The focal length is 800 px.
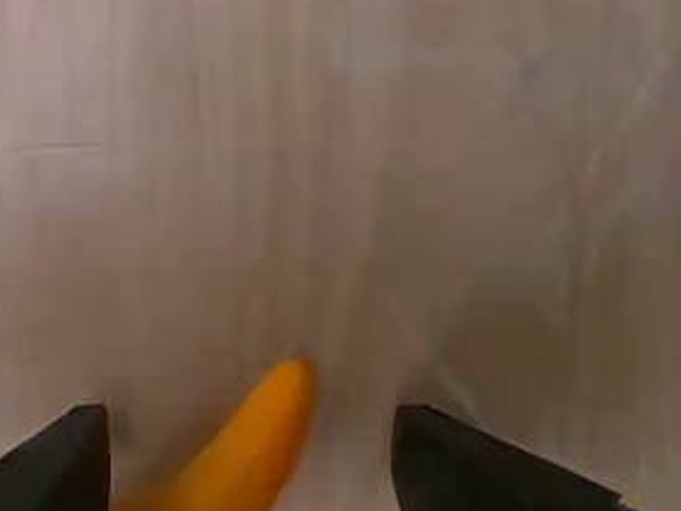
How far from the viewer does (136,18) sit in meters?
0.10

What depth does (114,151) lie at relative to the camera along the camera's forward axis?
0.319 feet

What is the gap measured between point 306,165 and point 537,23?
0.03 m

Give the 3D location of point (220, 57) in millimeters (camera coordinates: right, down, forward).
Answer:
(-15, -24, 97)

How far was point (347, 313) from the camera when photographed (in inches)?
4.17

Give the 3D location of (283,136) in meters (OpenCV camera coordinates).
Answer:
(-0.007, -0.015, 0.100)

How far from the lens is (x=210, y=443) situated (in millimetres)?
106

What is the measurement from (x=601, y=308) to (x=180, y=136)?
0.06 metres

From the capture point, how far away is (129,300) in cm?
10.1

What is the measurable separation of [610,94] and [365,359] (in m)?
0.04

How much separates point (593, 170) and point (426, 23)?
2.8 cm

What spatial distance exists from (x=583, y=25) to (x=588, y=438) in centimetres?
5.3

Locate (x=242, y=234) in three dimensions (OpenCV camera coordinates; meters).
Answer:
(-0.013, -0.003, 0.102)

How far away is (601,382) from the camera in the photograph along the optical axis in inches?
4.43

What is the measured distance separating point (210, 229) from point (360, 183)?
0.02 meters

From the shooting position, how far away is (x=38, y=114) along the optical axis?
9.5 cm

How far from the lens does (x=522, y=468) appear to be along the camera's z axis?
3.44 inches

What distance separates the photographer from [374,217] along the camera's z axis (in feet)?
0.34
